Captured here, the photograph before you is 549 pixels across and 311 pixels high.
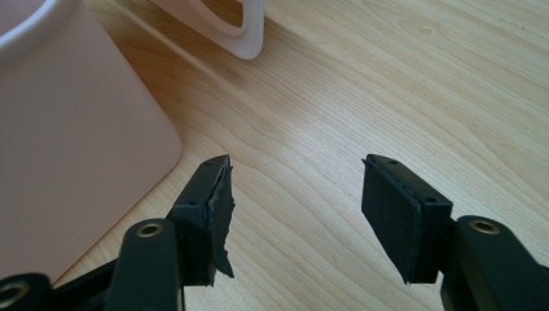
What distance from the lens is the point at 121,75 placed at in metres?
0.130

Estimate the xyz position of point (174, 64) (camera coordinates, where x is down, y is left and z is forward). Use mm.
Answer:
(-78, 84, 238)

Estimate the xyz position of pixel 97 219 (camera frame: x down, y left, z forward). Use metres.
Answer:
(0.038, 0.106, 0.168)

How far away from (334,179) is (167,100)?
5.65 inches

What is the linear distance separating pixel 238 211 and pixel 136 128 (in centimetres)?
8.0

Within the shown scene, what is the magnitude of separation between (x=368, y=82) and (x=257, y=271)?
0.524 feet

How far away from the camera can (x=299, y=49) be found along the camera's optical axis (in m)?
0.235

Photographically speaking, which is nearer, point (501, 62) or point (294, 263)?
point (294, 263)

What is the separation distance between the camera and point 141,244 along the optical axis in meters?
0.062

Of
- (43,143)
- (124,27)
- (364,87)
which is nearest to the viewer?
(43,143)

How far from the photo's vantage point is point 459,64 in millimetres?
218

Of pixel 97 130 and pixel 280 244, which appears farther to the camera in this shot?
pixel 280 244

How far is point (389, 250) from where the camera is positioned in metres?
0.087

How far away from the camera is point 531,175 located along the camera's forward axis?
7.12 inches

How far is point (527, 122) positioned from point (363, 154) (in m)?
0.118

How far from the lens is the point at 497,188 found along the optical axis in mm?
179

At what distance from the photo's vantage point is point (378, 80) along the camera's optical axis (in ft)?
0.714
